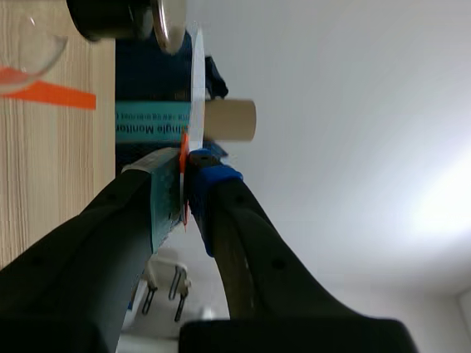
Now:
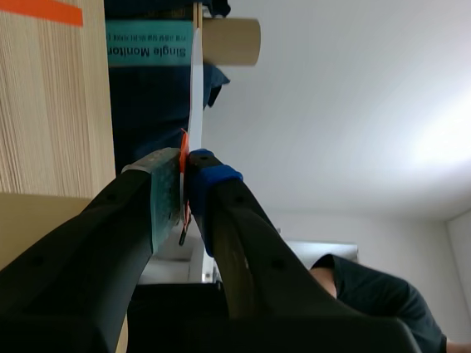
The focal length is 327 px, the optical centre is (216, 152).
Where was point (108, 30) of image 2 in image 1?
[117, 110]
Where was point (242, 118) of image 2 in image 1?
hidden
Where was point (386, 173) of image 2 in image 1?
[387, 242]
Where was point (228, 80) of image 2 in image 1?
[226, 154]
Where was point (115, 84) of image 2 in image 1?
[120, 159]
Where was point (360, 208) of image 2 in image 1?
[363, 280]
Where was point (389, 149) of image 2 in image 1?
[387, 217]
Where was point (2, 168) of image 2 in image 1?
[13, 243]
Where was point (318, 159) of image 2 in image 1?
[317, 229]
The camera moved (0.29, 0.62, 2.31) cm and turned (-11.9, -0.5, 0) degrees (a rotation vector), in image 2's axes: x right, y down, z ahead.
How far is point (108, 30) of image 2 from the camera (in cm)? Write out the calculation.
In image 1: (117, 110)
Lens distortion: small
With the camera's turn undone = (117, 110) rotated by (11.9, 0.5, 0) degrees = (115, 38)
Shift in y = 38 − 30 = 8 px, too small to triangulate
Depth ≈ 47.8 cm
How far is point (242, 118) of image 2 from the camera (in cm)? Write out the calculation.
In image 1: hidden, so can't triangulate
Depth ≈ 146.1 cm
